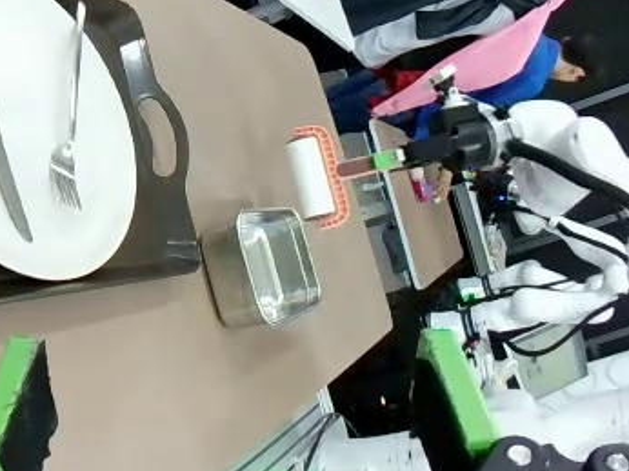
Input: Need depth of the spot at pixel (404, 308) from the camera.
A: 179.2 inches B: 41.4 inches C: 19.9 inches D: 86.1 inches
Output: D
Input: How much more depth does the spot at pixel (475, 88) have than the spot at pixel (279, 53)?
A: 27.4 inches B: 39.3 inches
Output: B
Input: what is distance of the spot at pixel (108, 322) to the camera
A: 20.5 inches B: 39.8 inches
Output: A
